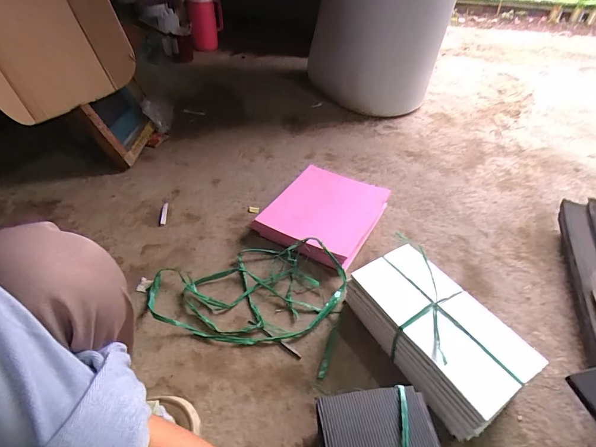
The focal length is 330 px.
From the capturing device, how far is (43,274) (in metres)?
0.229

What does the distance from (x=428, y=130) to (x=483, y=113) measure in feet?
1.207

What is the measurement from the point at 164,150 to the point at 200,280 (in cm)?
61.8

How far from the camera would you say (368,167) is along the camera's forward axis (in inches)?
43.00

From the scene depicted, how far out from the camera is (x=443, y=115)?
1.439m

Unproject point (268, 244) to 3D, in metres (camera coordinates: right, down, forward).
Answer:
(-0.073, 0.050, 0.808)

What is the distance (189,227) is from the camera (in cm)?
83.7

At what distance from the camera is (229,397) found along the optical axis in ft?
1.814

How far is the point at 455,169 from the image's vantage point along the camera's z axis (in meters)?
1.114

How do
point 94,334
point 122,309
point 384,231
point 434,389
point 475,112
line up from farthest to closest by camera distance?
point 475,112 → point 384,231 → point 434,389 → point 122,309 → point 94,334

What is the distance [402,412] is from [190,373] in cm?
36.1

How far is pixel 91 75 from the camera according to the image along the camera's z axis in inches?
38.68

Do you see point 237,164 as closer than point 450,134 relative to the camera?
Yes

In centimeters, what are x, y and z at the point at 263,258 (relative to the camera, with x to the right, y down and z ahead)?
(-8.0, 8.2, 76.8)

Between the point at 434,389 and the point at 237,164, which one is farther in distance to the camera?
the point at 237,164

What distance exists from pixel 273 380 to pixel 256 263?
0.267m

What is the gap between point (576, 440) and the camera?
0.525m

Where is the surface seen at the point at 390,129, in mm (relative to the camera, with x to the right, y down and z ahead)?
(355, -361, 1265)

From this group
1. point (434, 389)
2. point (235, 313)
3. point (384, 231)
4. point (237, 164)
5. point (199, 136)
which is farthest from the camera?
point (199, 136)

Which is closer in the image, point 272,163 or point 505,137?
point 272,163

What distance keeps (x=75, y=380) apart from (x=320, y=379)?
0.435 m

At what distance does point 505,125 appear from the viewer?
1384 mm

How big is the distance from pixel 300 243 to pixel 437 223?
0.397 meters
